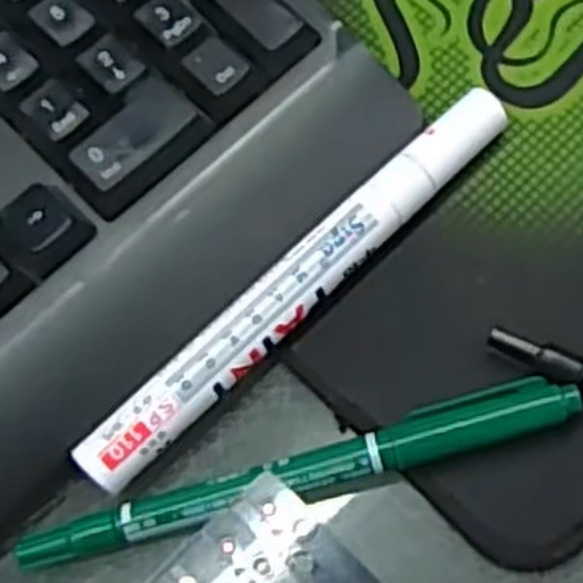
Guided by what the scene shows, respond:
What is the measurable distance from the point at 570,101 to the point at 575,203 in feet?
0.11

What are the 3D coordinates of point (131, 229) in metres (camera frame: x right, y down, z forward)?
(-0.041, -0.016, 0.276)

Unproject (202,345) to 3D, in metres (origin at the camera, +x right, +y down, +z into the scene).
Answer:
(-0.022, 0.013, 0.266)

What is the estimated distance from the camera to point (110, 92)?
0.28 meters

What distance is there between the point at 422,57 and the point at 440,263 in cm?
6.7

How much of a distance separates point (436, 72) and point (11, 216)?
125 mm

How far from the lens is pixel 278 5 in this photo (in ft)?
0.92

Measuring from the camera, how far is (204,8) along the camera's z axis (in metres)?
0.28

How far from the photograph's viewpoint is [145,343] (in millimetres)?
280

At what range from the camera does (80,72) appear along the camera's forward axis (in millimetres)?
278

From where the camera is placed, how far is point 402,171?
0.28 m

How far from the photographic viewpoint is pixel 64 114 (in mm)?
275

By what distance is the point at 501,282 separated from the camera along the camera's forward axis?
0.894 feet

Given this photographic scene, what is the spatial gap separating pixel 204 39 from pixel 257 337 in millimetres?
80

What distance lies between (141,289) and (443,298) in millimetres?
79

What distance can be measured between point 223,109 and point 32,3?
58 millimetres

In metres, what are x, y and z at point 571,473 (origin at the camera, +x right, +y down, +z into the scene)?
(0.069, 0.045, 0.254)

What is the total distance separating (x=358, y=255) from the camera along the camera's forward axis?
273 millimetres
